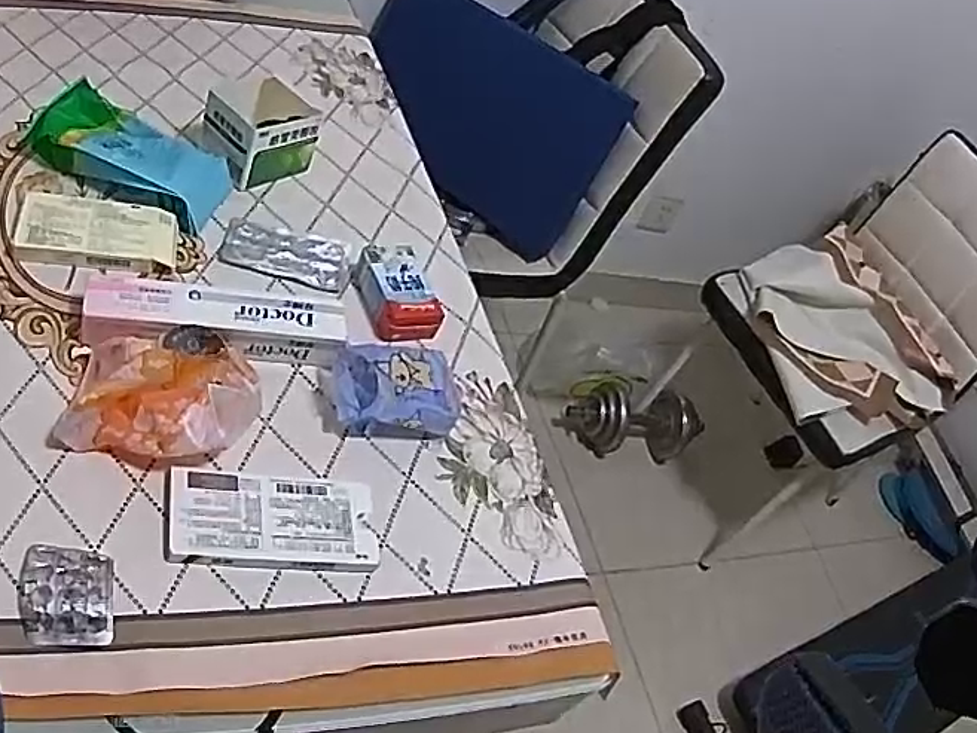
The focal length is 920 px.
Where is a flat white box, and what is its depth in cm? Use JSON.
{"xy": [269, 522], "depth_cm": 59.5}
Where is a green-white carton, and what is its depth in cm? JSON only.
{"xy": [262, 136], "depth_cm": 81.7}
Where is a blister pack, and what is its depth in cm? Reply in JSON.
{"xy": [69, 596], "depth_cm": 51.0}
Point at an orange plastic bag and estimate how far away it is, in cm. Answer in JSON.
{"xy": [158, 403], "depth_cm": 61.8}
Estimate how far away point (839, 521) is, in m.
1.90
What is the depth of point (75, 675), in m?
0.48
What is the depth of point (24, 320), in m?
0.64
